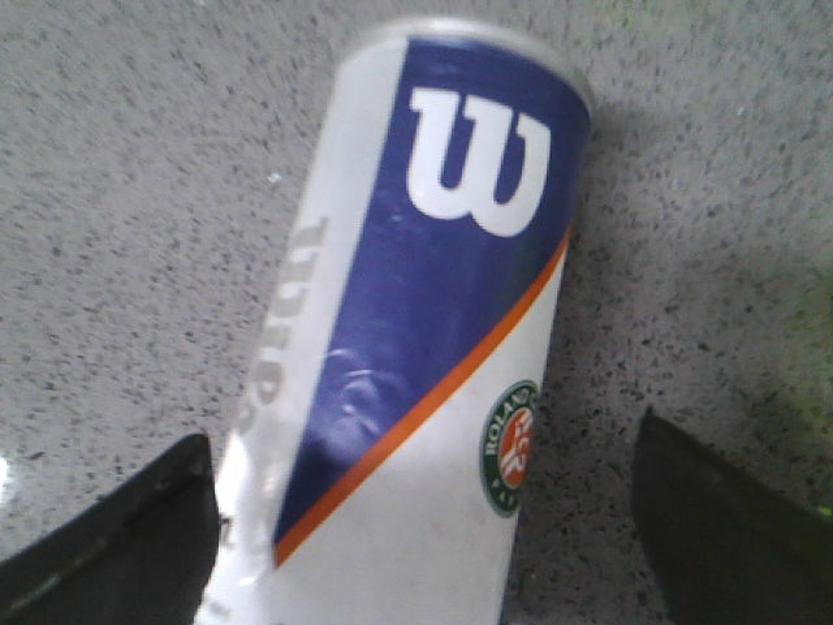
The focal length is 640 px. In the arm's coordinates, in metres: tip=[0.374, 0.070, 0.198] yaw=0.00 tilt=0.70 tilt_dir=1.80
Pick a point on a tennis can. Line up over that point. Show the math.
Tennis can: at (417, 339)
Going straight down, the gripper lands at: (442, 477)
Offset right in the image ≈ -0.003 m
Offset up in the image ≈ 0.028 m
Image right, in the arm's axes = (cos(yaw), sin(yaw)) = (cos(0.00), sin(0.00)) = (1.000, 0.000)
Image up, in the arm's axes = (-sin(yaw), cos(yaw)) = (0.000, 1.000)
Move = offset right × image right + offset up × image up = -0.003 × (1.000, 0.000) + 0.028 × (0.000, 1.000) = (-0.003, 0.028) m
Goal = tip + move = (0.374, 0.070) + (-0.003, 0.028) = (0.371, 0.098) m
Distance to move = √((-0.003)² + 0.028²) = 0.028 m
Lined up to begin with (within 0.02 m)? 0.028 ≥ 0.02, so no
